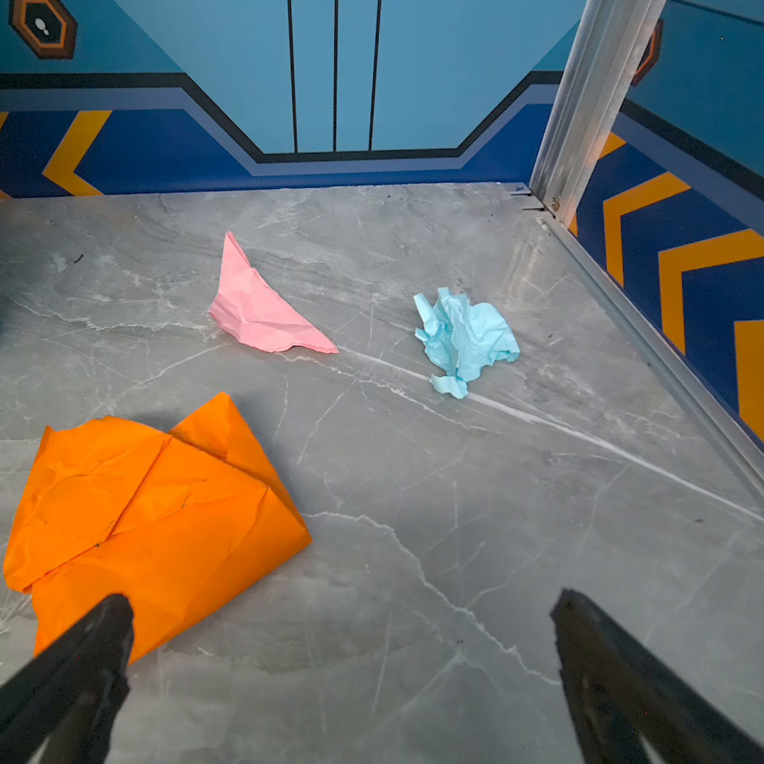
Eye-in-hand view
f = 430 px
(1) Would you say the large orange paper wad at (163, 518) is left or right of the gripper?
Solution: left
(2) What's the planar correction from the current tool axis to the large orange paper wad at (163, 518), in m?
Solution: 0.067 m left and 0.035 m down
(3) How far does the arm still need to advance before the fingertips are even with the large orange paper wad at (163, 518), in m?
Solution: 0.063 m
